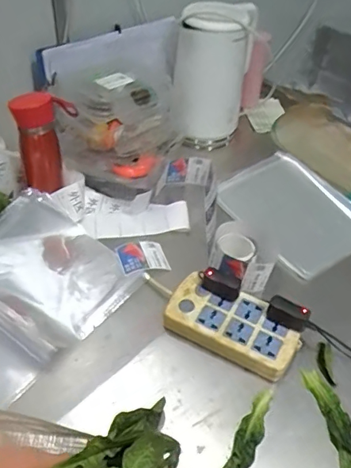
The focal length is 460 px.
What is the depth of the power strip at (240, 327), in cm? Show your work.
Opposite edges: (172, 293), (294, 355)
Physical size ≈ 19.3 cm
Size in pixels = √((294 - 172)² + (355 - 293)²) = 137 px
Depth = focal length · physical size / size in pixels = 460 · 19.3 / 137 = 64.8 cm
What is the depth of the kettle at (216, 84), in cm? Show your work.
Opposite edges: (222, 2), (204, 149)
Physical size ≈ 30.6 cm
Size in pixels = √((222 - 204)² + (149 - 2)²) = 148 px
Depth = focal length · physical size / size in pixels = 460 · 30.6 / 148 = 95.1 cm
